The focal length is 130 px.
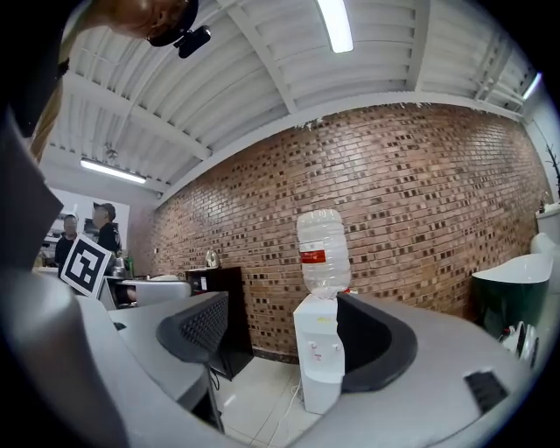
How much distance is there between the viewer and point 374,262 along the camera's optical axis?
86.9 centimetres

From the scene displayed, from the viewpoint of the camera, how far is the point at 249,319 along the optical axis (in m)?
1.199

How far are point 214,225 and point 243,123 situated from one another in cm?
147.1

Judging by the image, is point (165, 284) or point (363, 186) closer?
point (165, 284)

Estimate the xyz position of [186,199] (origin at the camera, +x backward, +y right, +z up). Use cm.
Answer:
(-189.6, -159.4, 45.5)

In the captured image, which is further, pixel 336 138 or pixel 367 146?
pixel 336 138

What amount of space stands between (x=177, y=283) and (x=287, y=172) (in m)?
1.266

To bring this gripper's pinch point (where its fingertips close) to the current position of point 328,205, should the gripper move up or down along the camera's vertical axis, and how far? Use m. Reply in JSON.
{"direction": "up", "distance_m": 0.229}

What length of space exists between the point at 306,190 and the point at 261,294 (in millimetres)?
1072

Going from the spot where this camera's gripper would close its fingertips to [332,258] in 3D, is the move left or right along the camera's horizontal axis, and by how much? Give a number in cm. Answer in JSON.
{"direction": "right", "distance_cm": 22.9}

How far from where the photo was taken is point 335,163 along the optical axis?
3.507 ft

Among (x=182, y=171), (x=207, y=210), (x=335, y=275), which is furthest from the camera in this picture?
(x=182, y=171)

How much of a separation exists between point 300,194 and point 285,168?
334 mm

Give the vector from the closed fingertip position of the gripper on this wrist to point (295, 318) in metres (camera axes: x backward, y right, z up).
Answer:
(-0.446, 0.068, -0.389)

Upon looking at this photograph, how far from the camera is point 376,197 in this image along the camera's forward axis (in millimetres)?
911

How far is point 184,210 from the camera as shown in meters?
1.886

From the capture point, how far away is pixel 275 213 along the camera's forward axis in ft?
4.054

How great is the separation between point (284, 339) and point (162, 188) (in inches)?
141.46

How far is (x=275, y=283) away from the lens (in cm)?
115.0

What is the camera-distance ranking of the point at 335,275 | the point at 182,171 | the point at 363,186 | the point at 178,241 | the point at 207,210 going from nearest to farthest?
the point at 335,275 < the point at 363,186 < the point at 207,210 < the point at 178,241 < the point at 182,171

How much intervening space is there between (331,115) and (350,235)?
4.245 ft

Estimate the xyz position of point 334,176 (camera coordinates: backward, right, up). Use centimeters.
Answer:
(-106.1, 45.4, 43.5)

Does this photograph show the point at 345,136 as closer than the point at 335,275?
No

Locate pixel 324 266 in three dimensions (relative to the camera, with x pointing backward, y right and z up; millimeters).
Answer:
(-563, 187, -180)

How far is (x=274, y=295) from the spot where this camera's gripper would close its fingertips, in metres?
1.189

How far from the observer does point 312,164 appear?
114.9cm
